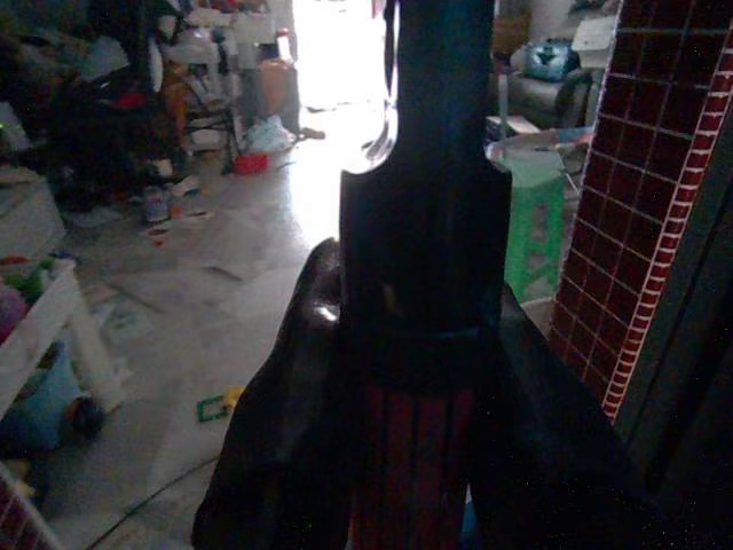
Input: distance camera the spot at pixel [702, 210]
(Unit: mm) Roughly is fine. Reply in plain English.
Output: The spot at pixel [702, 210] sits 524 mm from the camera.
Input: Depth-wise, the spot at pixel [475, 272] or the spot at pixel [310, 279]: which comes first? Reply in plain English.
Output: In the comparison between the spot at pixel [475, 272] and the spot at pixel [310, 279], the closer to the camera is the spot at pixel [475, 272].
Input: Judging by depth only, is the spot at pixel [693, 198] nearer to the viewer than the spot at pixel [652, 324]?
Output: yes
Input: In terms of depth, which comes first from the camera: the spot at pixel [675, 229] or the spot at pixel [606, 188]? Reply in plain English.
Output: Out of the spot at pixel [675, 229] and the spot at pixel [606, 188], closest to the camera is the spot at pixel [675, 229].
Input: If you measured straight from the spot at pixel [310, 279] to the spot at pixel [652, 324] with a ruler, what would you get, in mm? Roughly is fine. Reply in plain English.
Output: Straight-line distance, the spot at pixel [310, 279] to the spot at pixel [652, 324]: 647 mm.
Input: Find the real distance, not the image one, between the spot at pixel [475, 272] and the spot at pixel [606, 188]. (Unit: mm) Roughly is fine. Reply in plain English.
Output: Measured in 3D, the distance from the spot at pixel [475, 272] to the spot at pixel [606, 188] is 661 mm.
